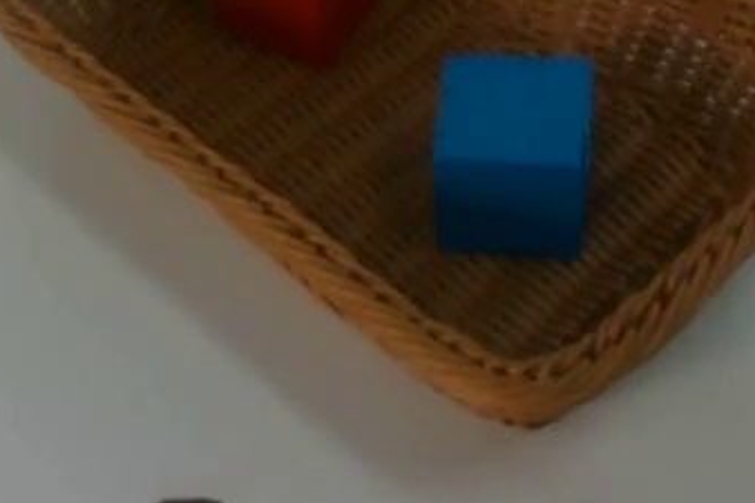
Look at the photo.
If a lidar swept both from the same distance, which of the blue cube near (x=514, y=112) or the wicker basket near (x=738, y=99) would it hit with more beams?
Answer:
The wicker basket
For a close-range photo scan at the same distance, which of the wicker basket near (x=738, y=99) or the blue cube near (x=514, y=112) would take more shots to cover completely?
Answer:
The wicker basket
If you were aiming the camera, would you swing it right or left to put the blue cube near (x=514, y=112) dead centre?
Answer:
Right
